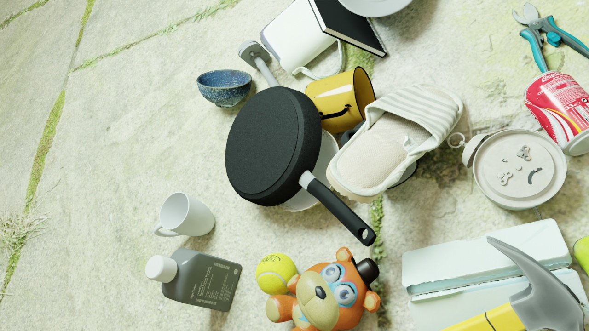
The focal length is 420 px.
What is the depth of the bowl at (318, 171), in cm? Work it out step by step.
Endpoints: (332, 136), (288, 211)
True span ≈ 14.6 cm
Span in pixels = √((332 - 288)² + (211 - 136)²) = 87 px
Depth = focal length · true span / span in pixels = 420 · 14.6 / 87 = 70.5 cm
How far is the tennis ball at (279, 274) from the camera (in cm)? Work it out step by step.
Endpoints: (275, 253), (275, 295)
True span ≈ 6.6 cm
Span in pixels = 295 - 253 = 42 px
Depth = focal length · true span / span in pixels = 420 · 6.6 / 42 = 66.0 cm
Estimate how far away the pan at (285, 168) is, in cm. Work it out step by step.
Endpoints: (290, 88), (363, 244)
True span ≈ 26.7 cm
Span in pixels = √((363 - 290)² + (244 - 88)²) = 172 px
Depth = focal length · true span / span in pixels = 420 · 26.7 / 172 = 65.2 cm
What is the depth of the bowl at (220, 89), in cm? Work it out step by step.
Endpoints: (197, 85), (251, 85)
True span ≈ 11.4 cm
Span in pixels = 251 - 197 = 54 px
Depth = focal length · true span / span in pixels = 420 · 11.4 / 54 = 88.7 cm
